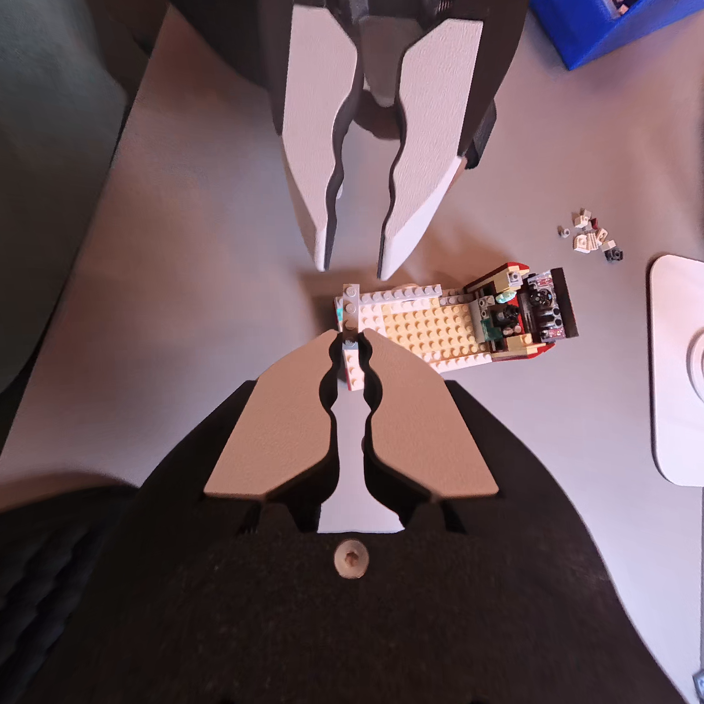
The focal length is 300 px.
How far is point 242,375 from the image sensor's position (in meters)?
0.208

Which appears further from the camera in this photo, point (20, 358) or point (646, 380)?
point (646, 380)

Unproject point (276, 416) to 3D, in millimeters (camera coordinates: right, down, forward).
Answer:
(-21, 18, 82)

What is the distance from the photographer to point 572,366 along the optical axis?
0.268m

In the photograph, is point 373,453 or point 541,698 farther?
point 373,453

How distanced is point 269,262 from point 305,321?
0.051 metres

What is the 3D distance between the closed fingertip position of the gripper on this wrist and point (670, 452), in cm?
34.4

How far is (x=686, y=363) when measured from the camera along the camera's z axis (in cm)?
29.3

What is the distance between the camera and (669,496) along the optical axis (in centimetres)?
27.6

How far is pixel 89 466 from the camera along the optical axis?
18.4 centimetres

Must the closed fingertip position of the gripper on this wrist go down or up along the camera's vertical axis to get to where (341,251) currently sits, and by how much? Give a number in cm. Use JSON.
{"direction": "up", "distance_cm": 7.1}

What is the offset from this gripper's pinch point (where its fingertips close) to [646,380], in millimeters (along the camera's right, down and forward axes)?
(284, 35, 141)

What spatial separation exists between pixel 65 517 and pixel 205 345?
0.393 ft

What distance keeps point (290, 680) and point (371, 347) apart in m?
0.088

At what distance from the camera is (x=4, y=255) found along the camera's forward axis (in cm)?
15.4

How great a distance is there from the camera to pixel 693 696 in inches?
10.21

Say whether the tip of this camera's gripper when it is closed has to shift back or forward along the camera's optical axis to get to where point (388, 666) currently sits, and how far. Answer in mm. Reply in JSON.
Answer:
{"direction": "back", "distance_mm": 105}

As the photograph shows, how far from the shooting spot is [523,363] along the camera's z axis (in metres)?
0.258

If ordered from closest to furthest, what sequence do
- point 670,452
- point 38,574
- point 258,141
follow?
point 38,574 < point 258,141 < point 670,452

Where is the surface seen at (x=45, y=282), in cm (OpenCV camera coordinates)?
(-18.3, -4.1, 17.6)

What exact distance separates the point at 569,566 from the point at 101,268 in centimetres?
26.7

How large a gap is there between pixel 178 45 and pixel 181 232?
146 mm

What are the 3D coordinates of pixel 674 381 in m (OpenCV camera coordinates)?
(0.314, 0.029, 0.288)

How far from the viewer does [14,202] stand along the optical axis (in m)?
0.154

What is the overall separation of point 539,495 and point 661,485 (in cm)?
34.1

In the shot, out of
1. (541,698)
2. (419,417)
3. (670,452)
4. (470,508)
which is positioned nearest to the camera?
(541,698)

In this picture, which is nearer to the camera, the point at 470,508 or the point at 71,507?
the point at 470,508
